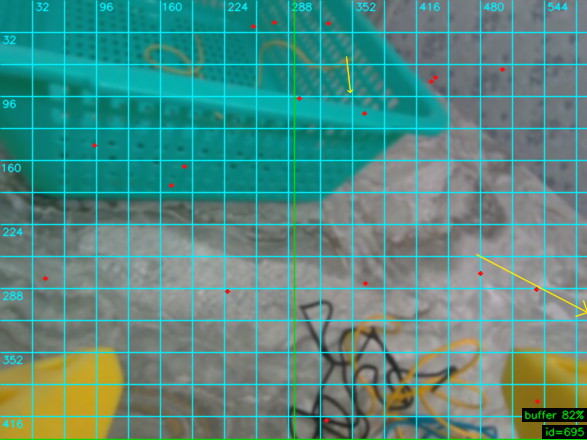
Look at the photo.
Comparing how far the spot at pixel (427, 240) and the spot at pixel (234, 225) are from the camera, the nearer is the spot at pixel (234, 225).
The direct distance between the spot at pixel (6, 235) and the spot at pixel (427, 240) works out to 29 cm.
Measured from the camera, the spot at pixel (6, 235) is 20 cm away.
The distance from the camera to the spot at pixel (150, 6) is 40 cm.
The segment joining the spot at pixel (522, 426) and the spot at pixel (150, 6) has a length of 46 cm.
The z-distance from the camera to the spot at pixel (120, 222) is 22 cm.
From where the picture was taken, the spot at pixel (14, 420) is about 6 cm away.
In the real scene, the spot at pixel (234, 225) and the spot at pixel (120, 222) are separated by 7 cm, point to point.
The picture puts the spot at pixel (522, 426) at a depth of 8 cm.
